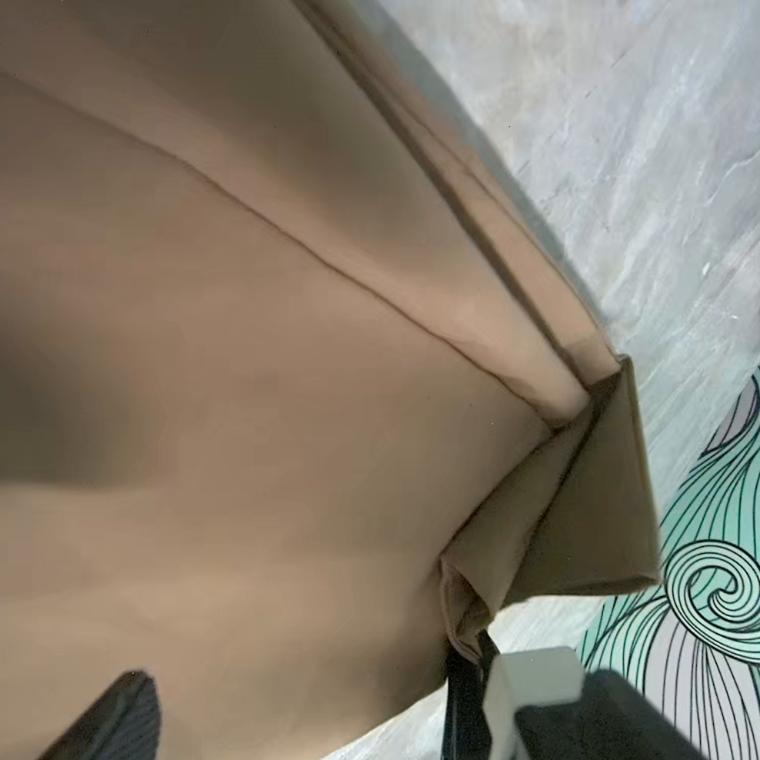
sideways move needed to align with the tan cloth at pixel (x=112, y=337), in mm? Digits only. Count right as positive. -51
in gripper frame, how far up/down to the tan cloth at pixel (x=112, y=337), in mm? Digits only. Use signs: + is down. -51
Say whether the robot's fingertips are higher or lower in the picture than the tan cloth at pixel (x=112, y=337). lower
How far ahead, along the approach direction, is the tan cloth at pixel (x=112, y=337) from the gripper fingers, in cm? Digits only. 3.3
